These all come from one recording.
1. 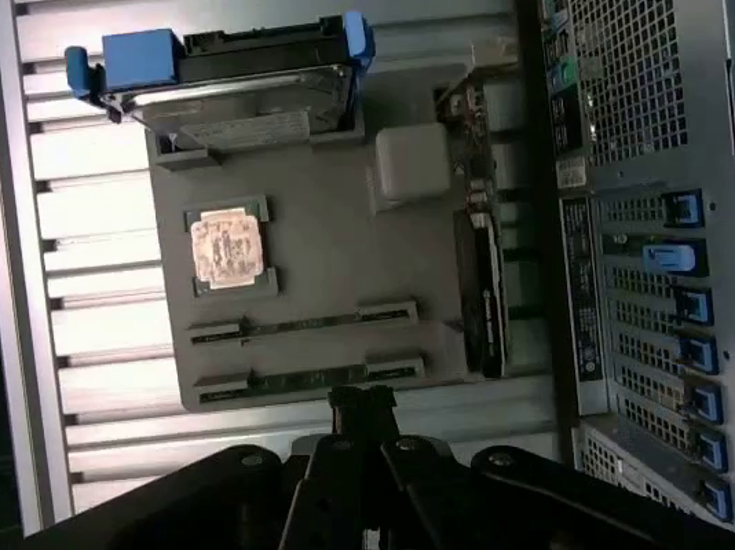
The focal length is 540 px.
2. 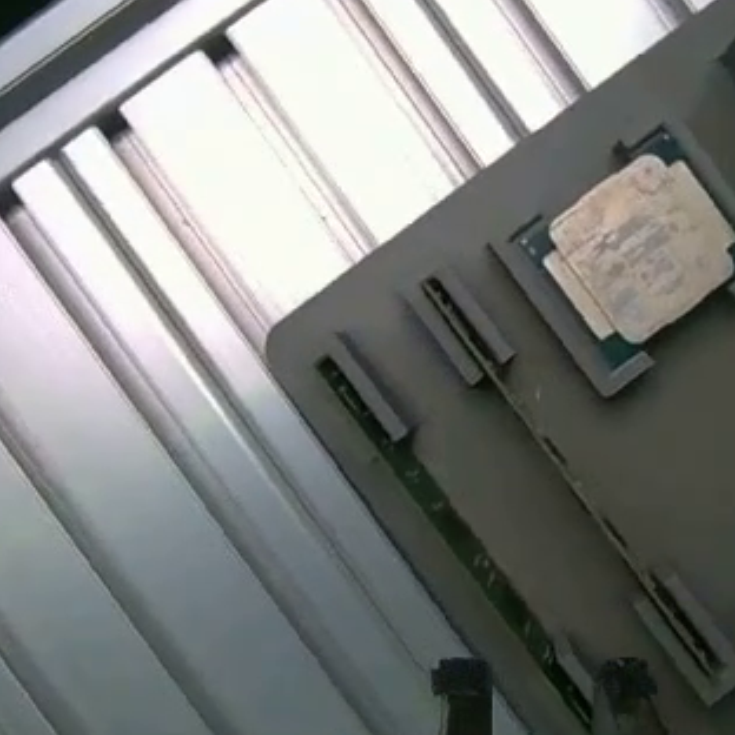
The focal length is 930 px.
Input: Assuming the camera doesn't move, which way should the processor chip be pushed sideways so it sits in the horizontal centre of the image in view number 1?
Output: Right.
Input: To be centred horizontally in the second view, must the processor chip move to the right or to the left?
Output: Left.
